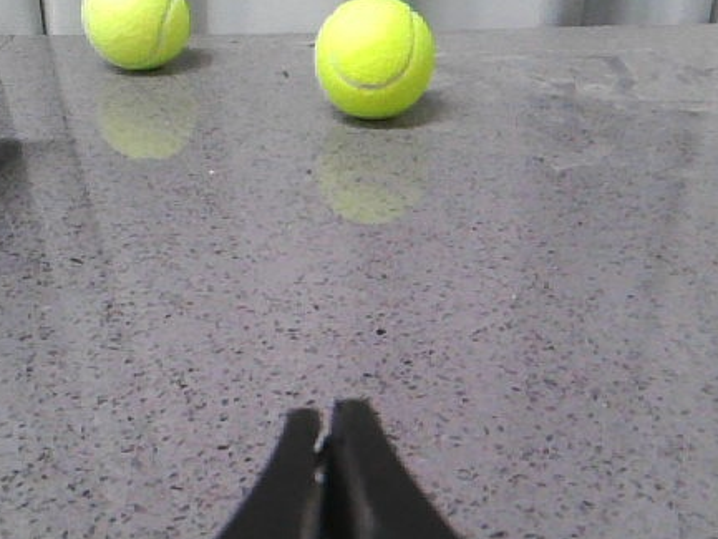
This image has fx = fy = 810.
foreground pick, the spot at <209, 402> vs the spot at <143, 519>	spot at <143, 519>
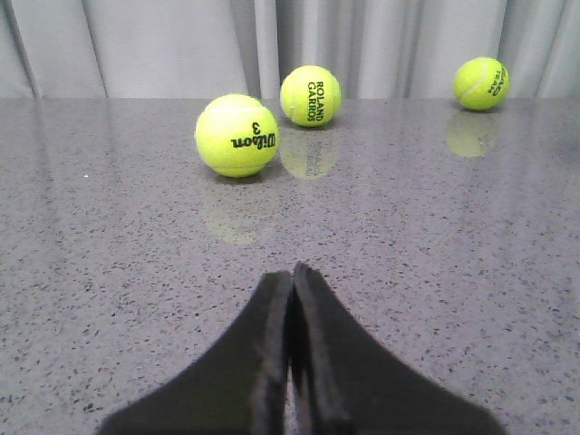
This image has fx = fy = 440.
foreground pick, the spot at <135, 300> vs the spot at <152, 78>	spot at <135, 300>
